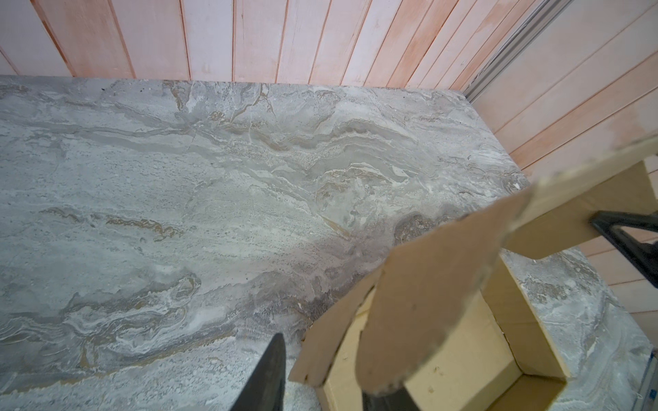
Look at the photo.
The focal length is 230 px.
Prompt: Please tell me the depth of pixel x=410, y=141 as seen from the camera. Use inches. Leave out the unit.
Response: 19.4

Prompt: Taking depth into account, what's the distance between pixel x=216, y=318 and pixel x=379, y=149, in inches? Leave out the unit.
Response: 14.5

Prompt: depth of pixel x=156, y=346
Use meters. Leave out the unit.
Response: 0.212

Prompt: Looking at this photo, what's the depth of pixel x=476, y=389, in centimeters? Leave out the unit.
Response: 28.6

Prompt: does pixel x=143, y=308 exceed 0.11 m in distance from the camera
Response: yep

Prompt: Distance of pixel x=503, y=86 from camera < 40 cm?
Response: nope

